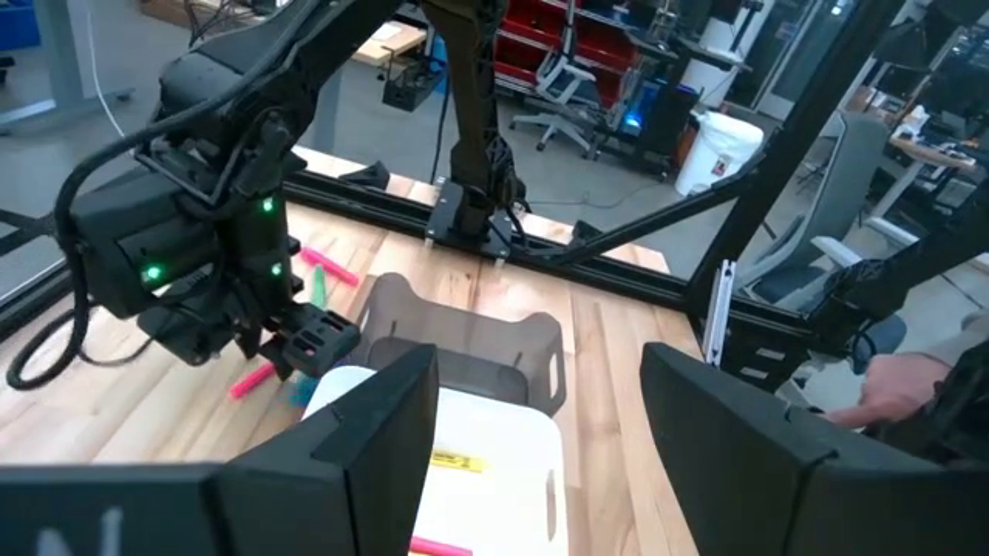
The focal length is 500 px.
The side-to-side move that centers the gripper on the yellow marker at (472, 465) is 3.5 cm to the left.
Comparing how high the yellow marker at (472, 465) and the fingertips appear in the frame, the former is lower.
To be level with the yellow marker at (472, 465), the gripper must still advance 26.7 cm.
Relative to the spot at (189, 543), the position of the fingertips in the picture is higher.
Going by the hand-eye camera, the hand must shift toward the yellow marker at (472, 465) down.
